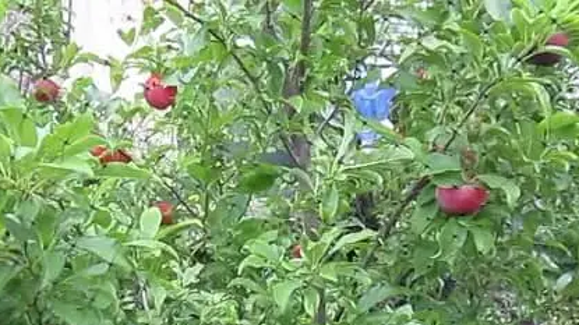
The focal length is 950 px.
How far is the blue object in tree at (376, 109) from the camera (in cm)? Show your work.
Opposite edges: (371, 82), (371, 145)
Real size ≈ 6.7 cm
Apparent size = 145 - 82 = 63 px
Depth = focal length · real size / apparent size = 950 · 6.7 / 63 = 101.0 cm
